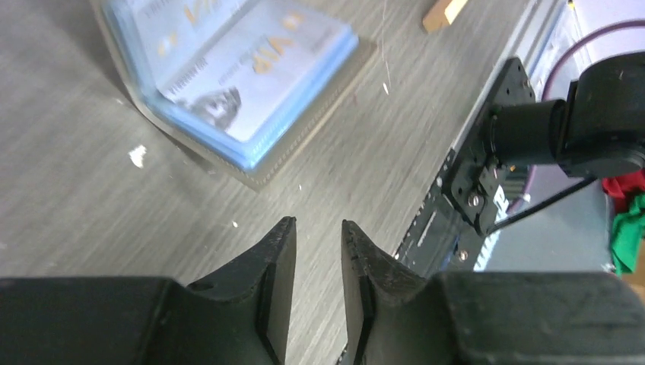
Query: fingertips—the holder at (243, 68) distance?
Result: 8.5 cm
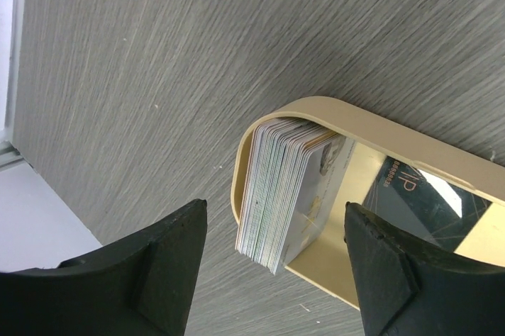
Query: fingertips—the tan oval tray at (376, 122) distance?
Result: 6.5 cm
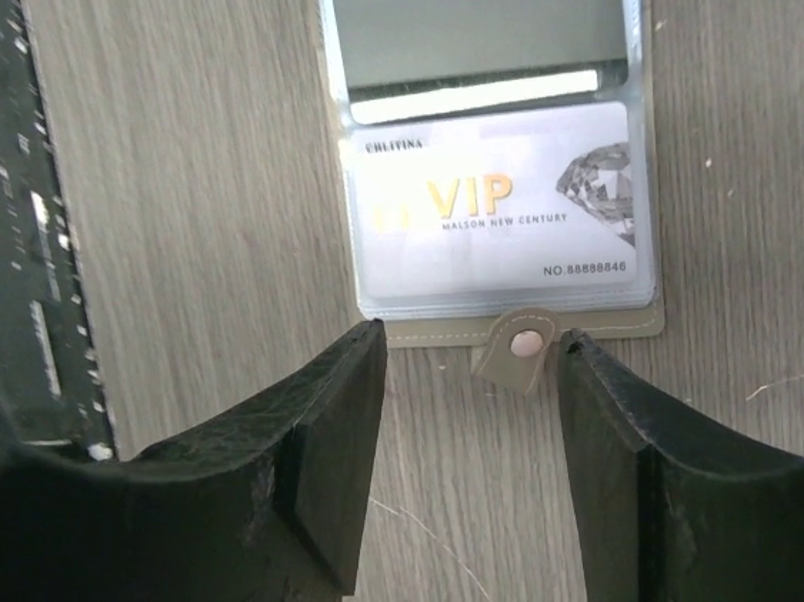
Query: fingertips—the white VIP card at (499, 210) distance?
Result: 5.4 cm
